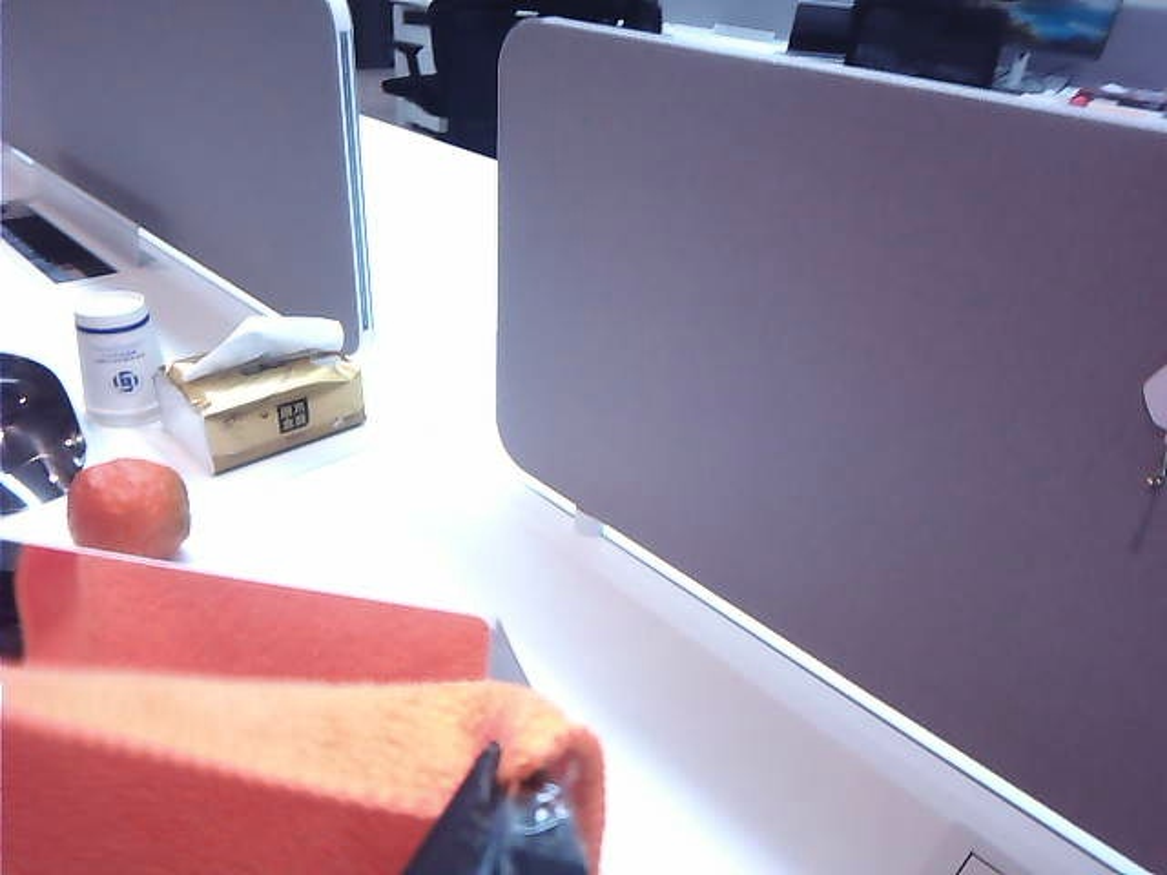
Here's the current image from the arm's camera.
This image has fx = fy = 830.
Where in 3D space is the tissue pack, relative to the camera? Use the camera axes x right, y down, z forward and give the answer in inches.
(-10.7, -0.6, 25.3)
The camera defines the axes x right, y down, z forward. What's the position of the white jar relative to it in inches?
(-15.2, -3.4, 26.5)
